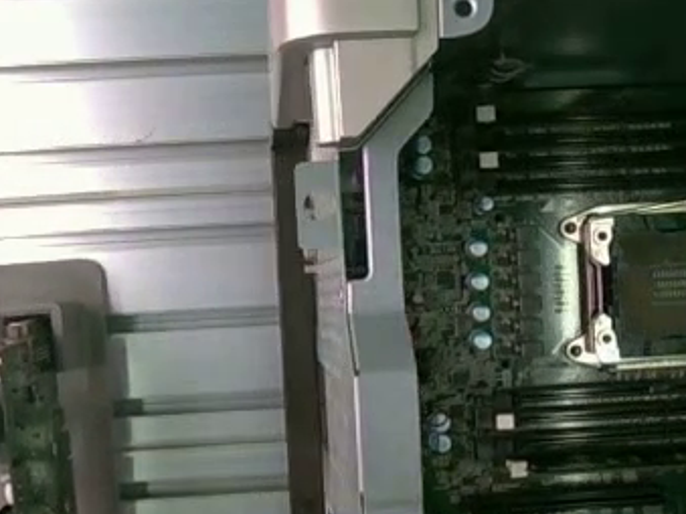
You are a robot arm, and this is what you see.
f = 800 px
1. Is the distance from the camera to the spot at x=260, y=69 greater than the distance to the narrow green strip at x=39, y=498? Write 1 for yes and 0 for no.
1
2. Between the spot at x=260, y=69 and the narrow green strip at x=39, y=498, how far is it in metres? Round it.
0.22 m
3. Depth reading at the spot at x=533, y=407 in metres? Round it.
The depth is 0.36 m.
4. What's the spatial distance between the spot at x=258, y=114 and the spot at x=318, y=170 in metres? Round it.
approx 0.16 m
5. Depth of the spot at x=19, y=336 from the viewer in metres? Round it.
Approximately 0.31 m.
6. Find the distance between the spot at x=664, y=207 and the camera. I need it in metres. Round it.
I'd estimate 0.37 m.
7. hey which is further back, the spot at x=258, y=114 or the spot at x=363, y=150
The more distant is the spot at x=258, y=114.
